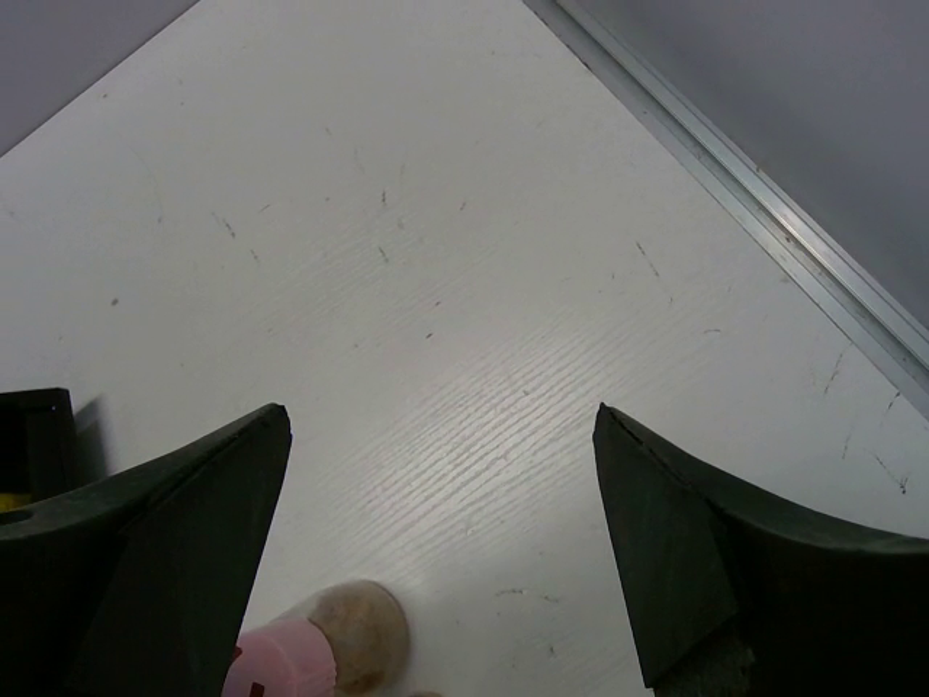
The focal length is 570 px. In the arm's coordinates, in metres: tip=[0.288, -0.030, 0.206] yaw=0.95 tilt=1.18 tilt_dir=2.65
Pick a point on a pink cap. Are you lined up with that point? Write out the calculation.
Pink cap: pixel (282, 659)
Going straight down, the gripper lands at: (548, 475)
Gap right in the image: about -0.097 m
Gap up in the image: about -0.083 m
Image right, in the arm's axes = (cos(yaw), sin(yaw)) = (cos(0.95), sin(0.95)) = (0.582, 0.813)
Image up, in the arm's axes = (-sin(yaw), cos(yaw)) = (-0.813, 0.582)
Move = gap right * image right + gap up * image up = -0.097 * (0.582, 0.813) + (-0.083) * (-0.813, 0.582) = (0.011, -0.127) m
Goal = tip + move = (0.288, -0.030) + (0.011, -0.127) = (0.299, -0.157) m
Distance to move = sqrt(0.011^2 + (-0.127)^2) = 0.127 m
Lined up (within 0.02 m)? 0.127 >= 0.02, so no
